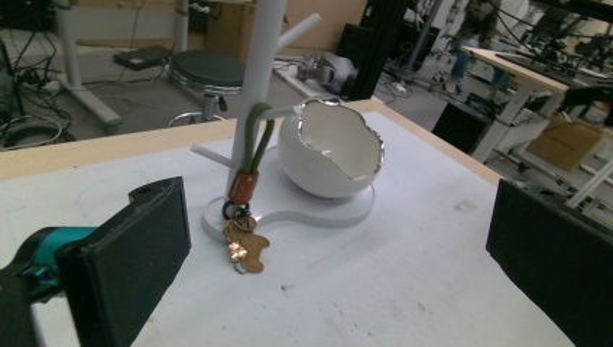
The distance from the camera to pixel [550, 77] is 1.76 m.
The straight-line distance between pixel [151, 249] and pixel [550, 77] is 2.28 m.
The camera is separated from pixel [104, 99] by 1.64 m.
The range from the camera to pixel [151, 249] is 0.07 m.
